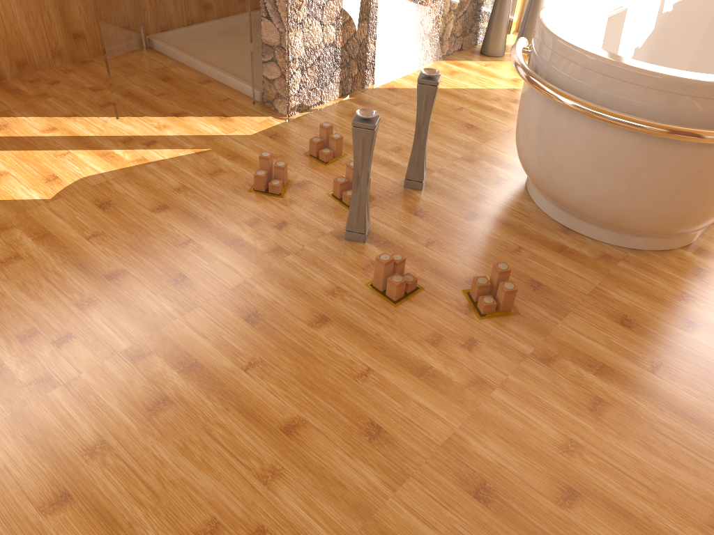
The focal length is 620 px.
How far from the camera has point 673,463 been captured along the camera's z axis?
1.57 metres

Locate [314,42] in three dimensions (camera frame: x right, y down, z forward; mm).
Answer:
(-191, -1018, 2800)

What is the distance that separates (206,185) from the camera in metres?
2.44

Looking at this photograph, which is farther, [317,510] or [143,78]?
[143,78]

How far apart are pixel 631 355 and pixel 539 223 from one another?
691mm

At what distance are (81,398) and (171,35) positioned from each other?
2.64 metres

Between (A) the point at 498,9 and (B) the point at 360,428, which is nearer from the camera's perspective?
(B) the point at 360,428

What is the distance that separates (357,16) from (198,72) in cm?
94

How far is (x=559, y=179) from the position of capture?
2159mm

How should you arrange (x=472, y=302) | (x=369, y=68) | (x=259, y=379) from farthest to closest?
(x=369, y=68), (x=472, y=302), (x=259, y=379)

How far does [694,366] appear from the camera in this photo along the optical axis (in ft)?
6.02

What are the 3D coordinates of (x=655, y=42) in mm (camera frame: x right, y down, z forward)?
(1477, -1112, 3057)

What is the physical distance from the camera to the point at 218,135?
9.07 ft

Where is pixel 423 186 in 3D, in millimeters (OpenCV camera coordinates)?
(272, -332, 2525)

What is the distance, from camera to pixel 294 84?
2.83 metres

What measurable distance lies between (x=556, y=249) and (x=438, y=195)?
515mm

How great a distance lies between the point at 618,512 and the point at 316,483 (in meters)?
0.71

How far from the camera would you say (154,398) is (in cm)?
162

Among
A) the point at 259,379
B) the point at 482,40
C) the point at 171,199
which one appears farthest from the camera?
the point at 482,40

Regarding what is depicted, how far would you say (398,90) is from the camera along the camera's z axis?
328 cm

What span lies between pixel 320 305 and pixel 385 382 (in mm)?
360

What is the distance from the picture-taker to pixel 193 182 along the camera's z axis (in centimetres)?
245

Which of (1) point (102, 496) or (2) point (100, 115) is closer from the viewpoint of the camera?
(1) point (102, 496)
